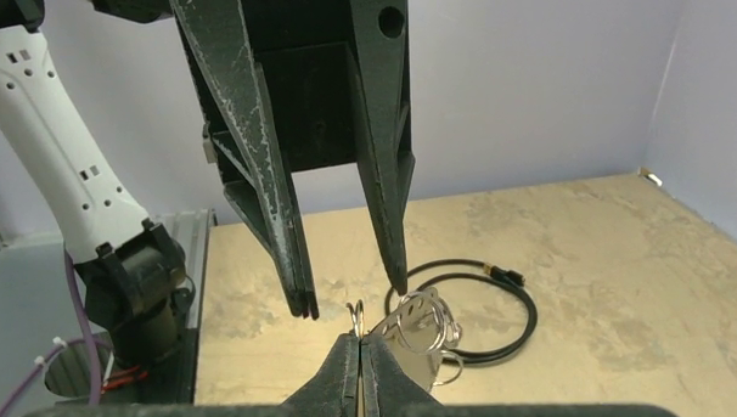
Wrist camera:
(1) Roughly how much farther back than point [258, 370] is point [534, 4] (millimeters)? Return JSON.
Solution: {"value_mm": 213}
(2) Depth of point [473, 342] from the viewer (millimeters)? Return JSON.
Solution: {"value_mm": 563}
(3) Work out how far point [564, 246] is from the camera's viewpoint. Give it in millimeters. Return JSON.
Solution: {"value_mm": 717}
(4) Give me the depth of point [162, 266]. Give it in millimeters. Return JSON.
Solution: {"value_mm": 488}
